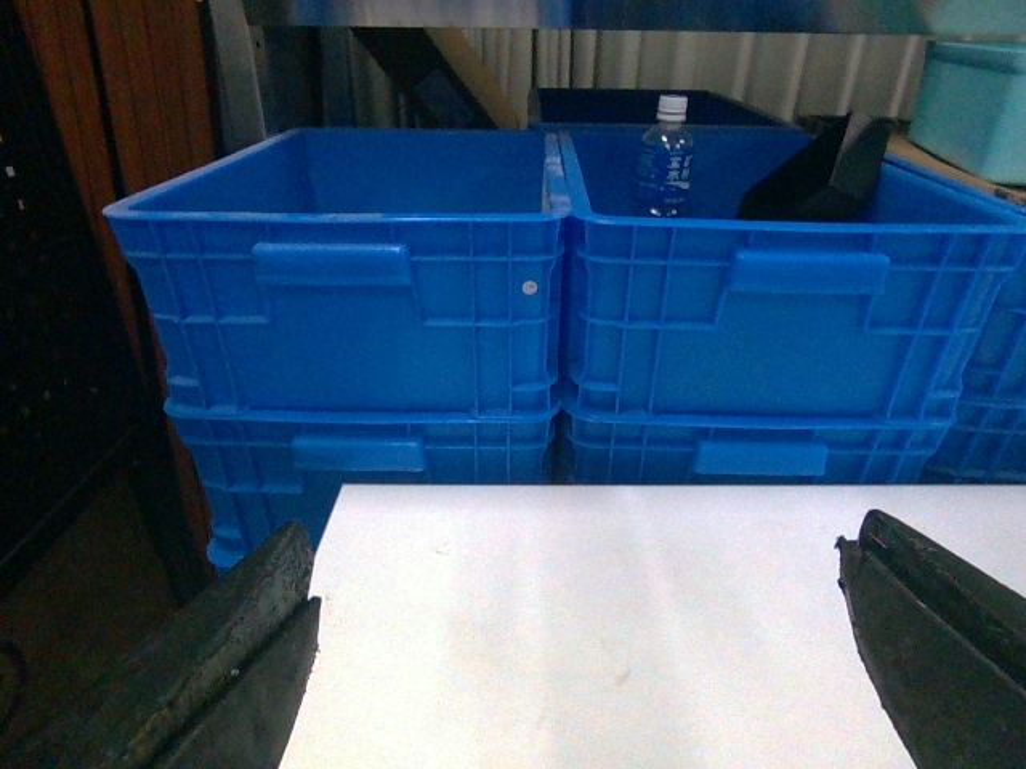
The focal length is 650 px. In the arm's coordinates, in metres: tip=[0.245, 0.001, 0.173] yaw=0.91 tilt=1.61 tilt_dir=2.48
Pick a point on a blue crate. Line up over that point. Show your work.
Blue crate: at (690, 449)
Going straight down, the gripper lands: below the picture
Gap right in the picture ≈ 0.121 m
Gap up in the picture ≈ 0.355 m
Picture right, in the arm's axes = (cos(yaw), sin(yaw)) = (cos(0.91), sin(0.91)) = (0.614, 0.790)
Picture up, in the arm's axes = (-sin(yaw), cos(yaw)) = (-0.790, 0.614)
Move = gap right * picture right + gap up * picture up = 0.121 * (0.614, 0.790) + 0.355 * (-0.790, 0.614) = (-0.206, 0.314) m
New position = tip + move = (0.245, 0.001) + (-0.206, 0.314) = (0.039, 0.315) m
Distance to move = sqrt((-0.206)^2 + 0.314^2) = 0.376 m
Already lined up (within 0.02 m)? 0.376 >= 0.02, so no
